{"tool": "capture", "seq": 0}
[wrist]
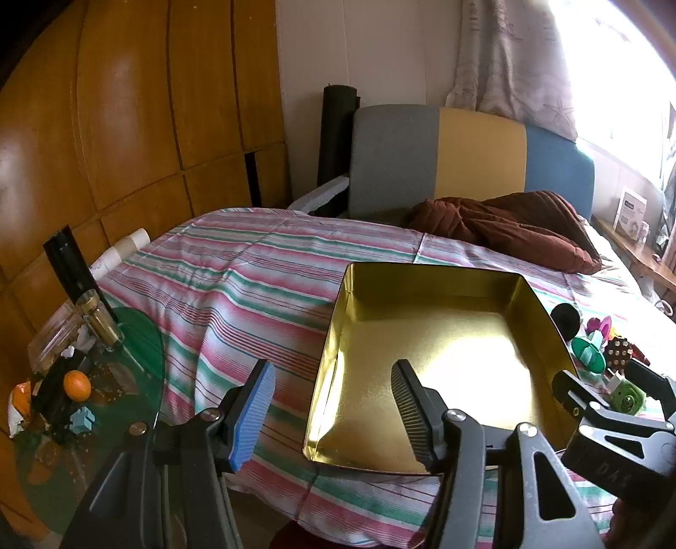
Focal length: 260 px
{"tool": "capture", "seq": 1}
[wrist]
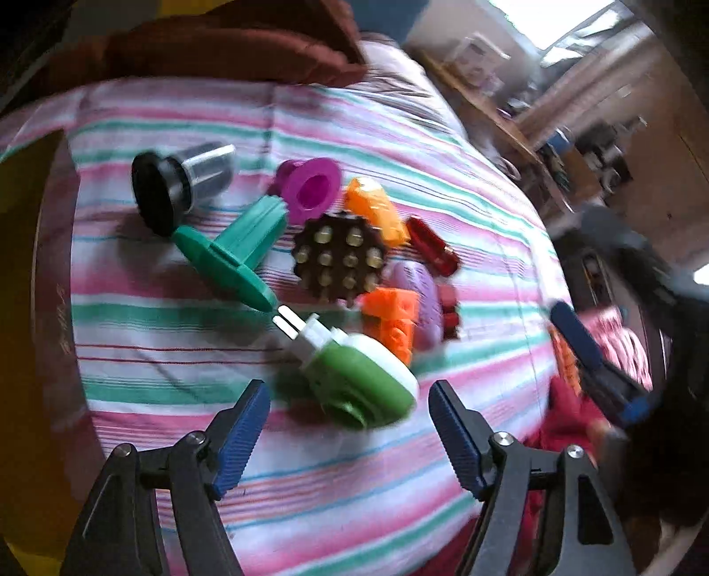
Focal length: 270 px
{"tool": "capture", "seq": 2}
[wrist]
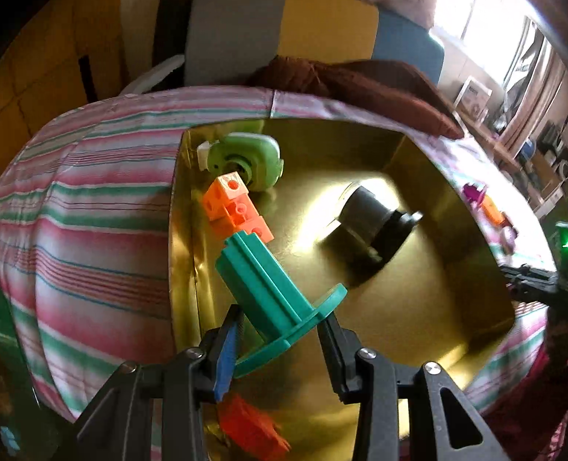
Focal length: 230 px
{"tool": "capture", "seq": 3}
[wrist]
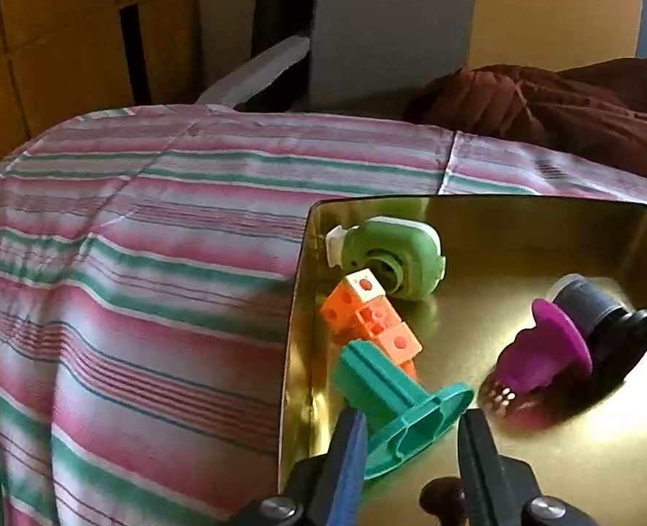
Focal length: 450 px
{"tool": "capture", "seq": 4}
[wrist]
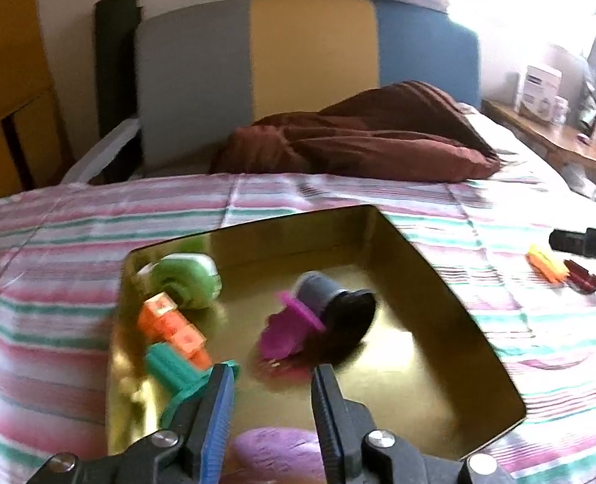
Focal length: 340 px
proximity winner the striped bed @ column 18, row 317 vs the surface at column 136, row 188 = striped bed @ column 18, row 317
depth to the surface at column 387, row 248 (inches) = 14.4
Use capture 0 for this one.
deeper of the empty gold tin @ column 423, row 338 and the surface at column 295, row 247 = surface at column 295, row 247
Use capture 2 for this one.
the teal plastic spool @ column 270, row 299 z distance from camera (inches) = 4.0
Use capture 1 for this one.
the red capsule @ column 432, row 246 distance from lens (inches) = 9.7
